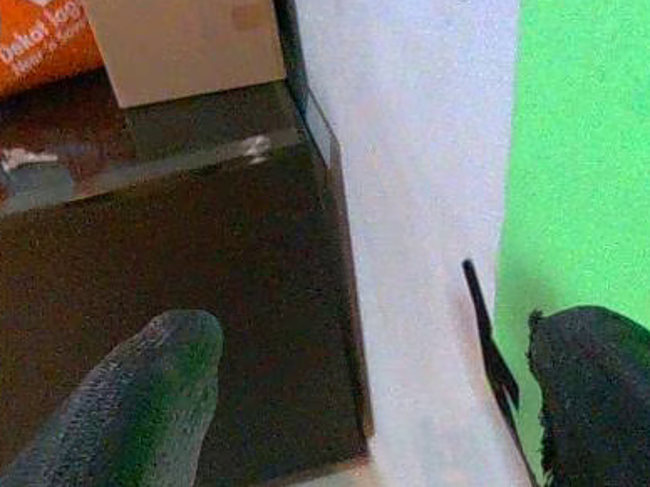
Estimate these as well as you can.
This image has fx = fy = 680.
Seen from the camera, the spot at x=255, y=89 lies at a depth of 651 mm.
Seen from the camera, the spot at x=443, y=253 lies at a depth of 337 mm.
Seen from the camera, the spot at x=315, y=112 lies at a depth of 598 mm.
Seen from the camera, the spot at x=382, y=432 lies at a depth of 823 mm.
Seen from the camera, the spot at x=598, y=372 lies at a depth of 84 mm.
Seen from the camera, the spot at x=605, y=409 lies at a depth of 80 mm.
